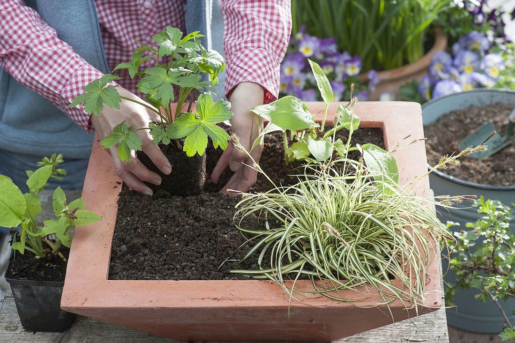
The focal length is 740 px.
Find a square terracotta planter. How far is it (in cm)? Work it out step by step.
Pixel: (231, 297)
Opposite edges: (61, 302), (434, 243)
Span in the image = √((434 - 61)² + (302 - 243)²) = 378 px
Physical span ≈ 52.2 cm
Distance from the camera = focal length × physical span / span in the image = 740 × 52.2 / 378 = 102.2 cm
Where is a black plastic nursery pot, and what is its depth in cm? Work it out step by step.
Pixel: (40, 304)
Opposite edges: (6, 273), (67, 329)
Span in the image = √((67 - 6)² + (329 - 273)²) = 83 px
Physical span ≈ 12.3 cm
Distance from the camera = focal length × physical span / span in the image = 740 × 12.3 / 83 = 109.7 cm
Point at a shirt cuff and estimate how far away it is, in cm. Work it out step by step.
Pixel: (77, 91)
Opposite edges: (74, 121), (85, 64)
Span in the image = √((85 - 74)² + (121 - 64)²) = 58 px
Physical span ≈ 8.9 cm
Distance from the camera = focal length × physical span / span in the image = 740 × 8.9 / 58 = 113.6 cm
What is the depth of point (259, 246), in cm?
106.7
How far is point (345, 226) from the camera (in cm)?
105.7
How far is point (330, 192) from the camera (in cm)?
108.7
